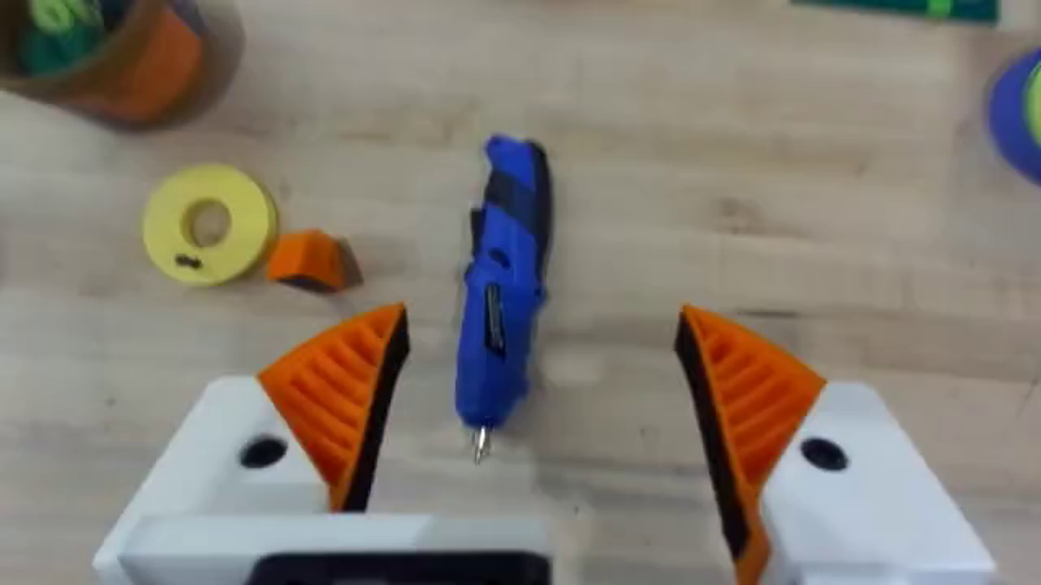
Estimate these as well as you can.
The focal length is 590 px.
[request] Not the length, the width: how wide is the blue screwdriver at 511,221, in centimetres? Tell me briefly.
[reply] The width across the blue screwdriver at 511,221 works out to 4.9 centimetres.
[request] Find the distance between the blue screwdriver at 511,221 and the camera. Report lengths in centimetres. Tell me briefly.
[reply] Relative to the camera, the blue screwdriver at 511,221 sits at a depth of 40.1 centimetres.
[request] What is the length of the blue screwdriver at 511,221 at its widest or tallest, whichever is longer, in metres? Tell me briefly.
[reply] The longest side of the blue screwdriver at 511,221 is approximately 0.197 metres.
